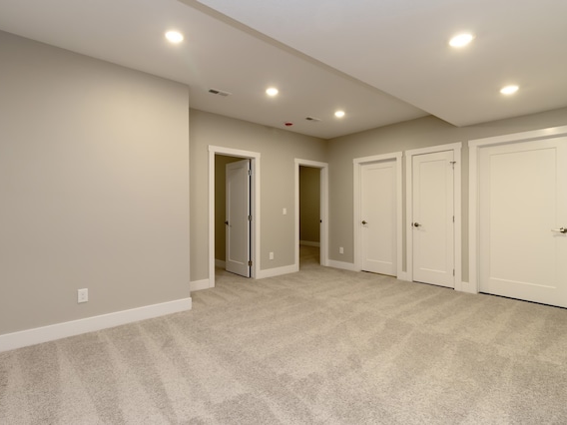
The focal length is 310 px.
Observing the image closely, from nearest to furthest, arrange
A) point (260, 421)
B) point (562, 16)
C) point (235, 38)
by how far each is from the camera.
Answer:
1. point (260, 421)
2. point (562, 16)
3. point (235, 38)

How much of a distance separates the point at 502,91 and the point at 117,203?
4179mm

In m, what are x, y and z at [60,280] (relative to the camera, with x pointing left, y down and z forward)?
(2.08, 0.64, 2.80)

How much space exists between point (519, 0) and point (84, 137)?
11.7ft

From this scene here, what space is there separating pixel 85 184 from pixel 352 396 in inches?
116

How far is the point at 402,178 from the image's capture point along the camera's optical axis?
5305 mm

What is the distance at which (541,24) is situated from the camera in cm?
216

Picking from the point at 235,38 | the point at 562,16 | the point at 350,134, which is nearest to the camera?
the point at 562,16

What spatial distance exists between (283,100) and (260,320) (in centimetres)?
280

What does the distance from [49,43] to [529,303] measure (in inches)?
238

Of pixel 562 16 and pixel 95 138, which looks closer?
pixel 562 16

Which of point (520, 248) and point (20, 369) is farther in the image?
point (520, 248)

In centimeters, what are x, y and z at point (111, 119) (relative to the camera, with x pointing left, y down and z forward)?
(177, -96, 310)

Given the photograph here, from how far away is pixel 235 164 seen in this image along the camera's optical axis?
558 cm

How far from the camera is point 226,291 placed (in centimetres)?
443

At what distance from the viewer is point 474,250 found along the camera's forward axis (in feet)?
14.9

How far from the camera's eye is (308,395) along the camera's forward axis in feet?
6.59

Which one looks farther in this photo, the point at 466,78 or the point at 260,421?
the point at 466,78

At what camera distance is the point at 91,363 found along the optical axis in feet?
7.71

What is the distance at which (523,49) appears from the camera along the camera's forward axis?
2.50 metres

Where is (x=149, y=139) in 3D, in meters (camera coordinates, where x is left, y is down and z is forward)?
(1.48, -0.81, 3.36)

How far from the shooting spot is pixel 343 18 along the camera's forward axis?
202cm

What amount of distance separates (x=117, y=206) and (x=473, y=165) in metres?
4.68
